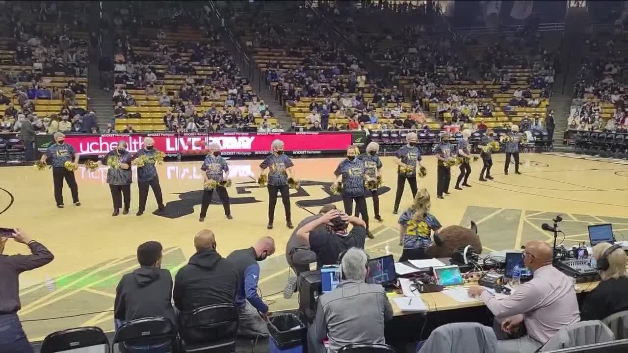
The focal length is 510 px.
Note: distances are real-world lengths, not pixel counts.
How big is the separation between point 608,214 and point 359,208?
5.58 m

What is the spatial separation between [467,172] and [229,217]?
276 inches

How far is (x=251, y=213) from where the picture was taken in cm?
1070

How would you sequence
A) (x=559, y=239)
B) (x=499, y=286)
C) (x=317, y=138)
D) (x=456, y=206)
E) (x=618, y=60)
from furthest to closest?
(x=618, y=60) > (x=317, y=138) > (x=456, y=206) > (x=559, y=239) > (x=499, y=286)

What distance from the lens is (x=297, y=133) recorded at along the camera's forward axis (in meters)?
20.0

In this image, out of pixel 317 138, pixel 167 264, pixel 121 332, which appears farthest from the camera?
pixel 317 138

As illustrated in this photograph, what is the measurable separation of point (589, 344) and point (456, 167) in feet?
47.6

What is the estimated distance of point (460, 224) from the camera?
9750 mm

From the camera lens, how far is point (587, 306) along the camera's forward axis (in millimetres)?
4164

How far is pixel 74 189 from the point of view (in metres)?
11.2

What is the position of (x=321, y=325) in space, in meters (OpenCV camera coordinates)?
(0.06, 1.16, 3.92)

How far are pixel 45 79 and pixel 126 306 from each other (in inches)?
819

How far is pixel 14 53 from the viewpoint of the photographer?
910 inches

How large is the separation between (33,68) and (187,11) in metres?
11.0

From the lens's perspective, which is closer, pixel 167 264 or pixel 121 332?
pixel 121 332

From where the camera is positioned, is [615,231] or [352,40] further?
[352,40]

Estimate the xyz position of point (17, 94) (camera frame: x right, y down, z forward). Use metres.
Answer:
(-11.72, -3.23, 20.00)

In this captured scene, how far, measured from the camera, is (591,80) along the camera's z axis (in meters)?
29.2

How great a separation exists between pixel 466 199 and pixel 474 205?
0.68 meters

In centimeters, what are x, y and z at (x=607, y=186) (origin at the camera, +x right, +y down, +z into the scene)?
(810, 28, 1397)

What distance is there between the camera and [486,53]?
107 ft

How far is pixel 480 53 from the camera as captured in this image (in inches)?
1321
